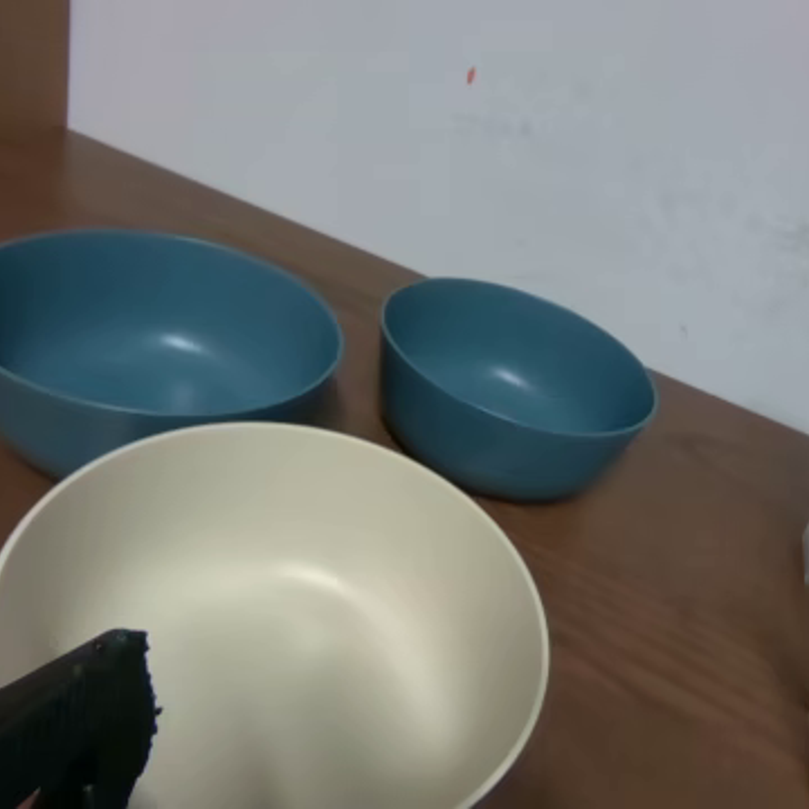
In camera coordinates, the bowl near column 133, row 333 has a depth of 16 inches.
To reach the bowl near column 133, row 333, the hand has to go left.
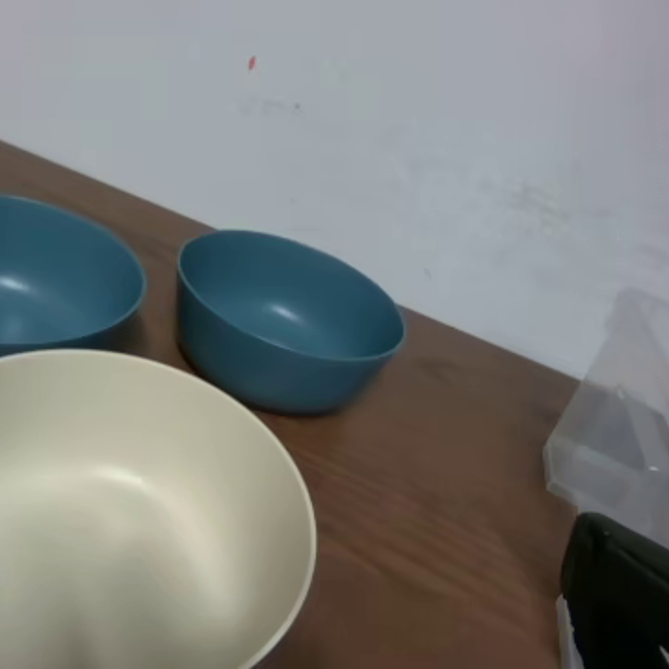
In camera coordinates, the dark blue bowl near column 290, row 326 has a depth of 19 inches.
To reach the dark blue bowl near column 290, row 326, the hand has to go right.
